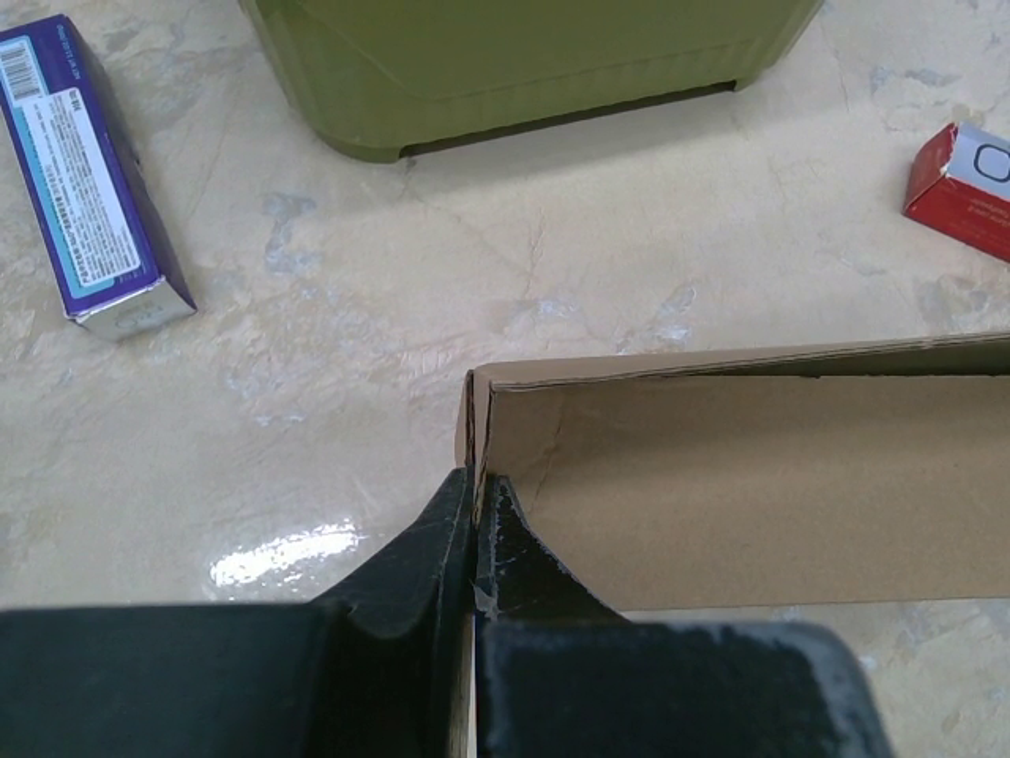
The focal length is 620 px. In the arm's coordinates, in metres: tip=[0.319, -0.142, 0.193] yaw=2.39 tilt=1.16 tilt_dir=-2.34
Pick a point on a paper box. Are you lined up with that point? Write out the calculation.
Paper box: at (815, 474)
Where the gripper would land if lowered vertically: (474, 542)
Gap right in the picture ≈ 0.089 m
Gap up in the picture ≈ 0.005 m
Picture right, in the arm's axes = (cos(yaw), sin(yaw)) = (cos(2.39), sin(2.39)) = (-0.731, 0.683)
Picture up, in the arm's axes = (-sin(yaw), cos(yaw)) = (-0.683, -0.731)
Move = gap right × picture right + gap up × picture up = 0.089 × (-0.731, 0.683) + 0.005 × (-0.683, -0.731) = (-0.068, 0.057) m
Goal = tip + move = (0.319, -0.142) + (-0.068, 0.057) = (0.251, -0.085) m
Distance to move = √((-0.068)² + 0.057²) = 0.089 m
Lined up (within 0.02 m)? 0.089 ≥ 0.02, so no
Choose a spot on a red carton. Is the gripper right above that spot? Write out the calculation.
Red carton: at (958, 182)
Where the gripper would land if lowered vertically: (474, 542)
Gap right in the picture ≈ 0.286 m
Gap up in the picture ≈ 0.210 m
Picture right, in the arm's axes = (cos(yaw), sin(yaw)) = (cos(2.39), sin(2.39)) = (-0.731, 0.683)
Picture up, in the arm's axes = (-sin(yaw), cos(yaw)) = (-0.683, -0.731)
Move = gap right × picture right + gap up × picture up = 0.286 × (-0.731, 0.683) + 0.210 × (-0.683, -0.731) = (-0.352, 0.042) m
Goal = tip + move = (0.319, -0.142) + (-0.352, 0.042) = (-0.033, -0.100) m
Distance to move = √((-0.352)² + 0.042²) = 0.354 m
Lined up (within 0.02 m)? 0.354 ≥ 0.02, so no
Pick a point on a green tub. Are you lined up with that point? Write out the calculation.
Green tub: at (387, 78)
Where the gripper would land if lowered vertically: (474, 542)
Gap right in the picture ≈ -0.050 m
Gap up in the picture ≈ 0.217 m
Picture right, in the arm's axes = (cos(yaw), sin(yaw)) = (cos(2.39), sin(2.39)) = (-0.731, 0.683)
Picture up, in the arm's axes = (-sin(yaw), cos(yaw)) = (-0.683, -0.731)
Move = gap right × picture right + gap up × picture up = -0.050 × (-0.731, 0.683) + 0.217 × (-0.683, -0.731) = (-0.112, -0.193) m
Goal = tip + move = (0.319, -0.142) + (-0.112, -0.193) = (0.207, -0.335) m
Distance to move = √((-0.112)² + (-0.193)²) = 0.223 m
Lined up (within 0.02 m)? 0.223 ≥ 0.02, so no
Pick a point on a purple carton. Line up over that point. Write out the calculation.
Purple carton: at (100, 221)
Where the gripper would land if lowered vertically: (474, 542)
Gap right in the picture ≈ -0.197 m
Gap up in the picture ≈ 0.155 m
Picture right, in the arm's axes = (cos(yaw), sin(yaw)) = (cos(2.39), sin(2.39)) = (-0.731, 0.683)
Picture up, in the arm's axes = (-sin(yaw), cos(yaw)) = (-0.683, -0.731)
Move = gap right × picture right + gap up × picture up = -0.197 × (-0.731, 0.683) + 0.155 × (-0.683, -0.731) = (0.038, -0.248) m
Goal = tip + move = (0.319, -0.142) + (0.038, -0.248) = (0.357, -0.390) m
Distance to move = √(0.038² + (-0.248)²) = 0.251 m
Lined up before moving (within 0.02 m)? 0.251 ≥ 0.02, so no
